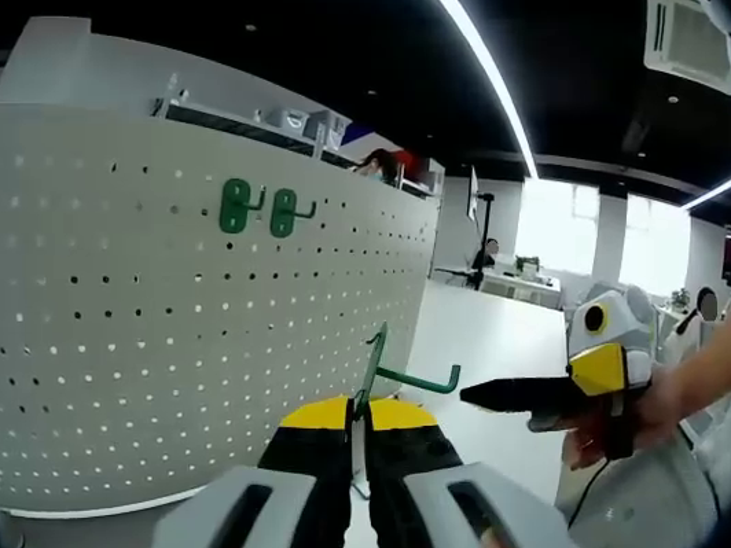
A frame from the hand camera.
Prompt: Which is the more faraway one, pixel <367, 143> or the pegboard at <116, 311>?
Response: Pixel <367, 143>

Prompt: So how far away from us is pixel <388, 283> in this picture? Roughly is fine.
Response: 0.4 metres

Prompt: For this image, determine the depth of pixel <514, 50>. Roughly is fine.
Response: 1.9 metres

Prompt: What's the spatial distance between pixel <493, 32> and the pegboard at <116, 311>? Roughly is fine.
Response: 3.0 metres

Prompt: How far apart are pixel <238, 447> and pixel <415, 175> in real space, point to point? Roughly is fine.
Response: 4.6 metres

